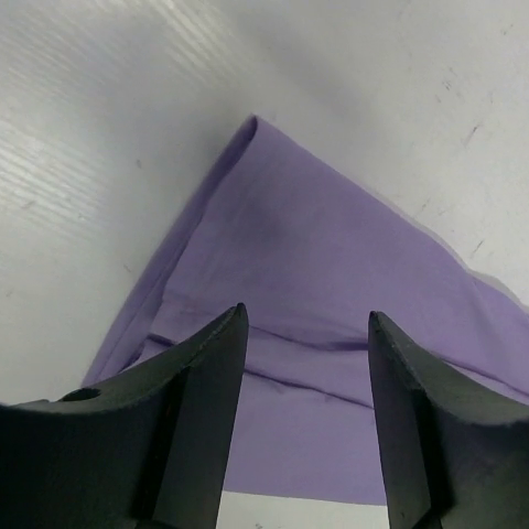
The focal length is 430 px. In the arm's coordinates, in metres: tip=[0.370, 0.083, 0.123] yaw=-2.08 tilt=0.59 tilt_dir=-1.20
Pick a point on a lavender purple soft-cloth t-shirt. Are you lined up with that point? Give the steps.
Lavender purple soft-cloth t-shirt: at (278, 236)
Going straight down, the gripper lands at: (239, 223)
Gap right in the picture ≈ 0.022 m
Gap up in the picture ≈ -0.011 m
Picture right, in the arm's axes = (cos(yaw), sin(yaw)) = (cos(-2.08), sin(-2.08)) = (-0.487, -0.873)
Picture up, in the arm's axes = (-sin(yaw), cos(yaw)) = (0.873, -0.487)
Move = gap right × picture right + gap up × picture up = 0.022 × (-0.487, -0.873) + (-0.011) × (0.873, -0.487) = (-0.020, -0.014) m
Goal = tip + move = (0.370, 0.083) + (-0.020, -0.014) = (0.350, 0.069) m
Length of the move = √((-0.020)² + (-0.014)²) = 0.024 m
Lined up (within 0.02 m)? 0.024 ≥ 0.02, so no
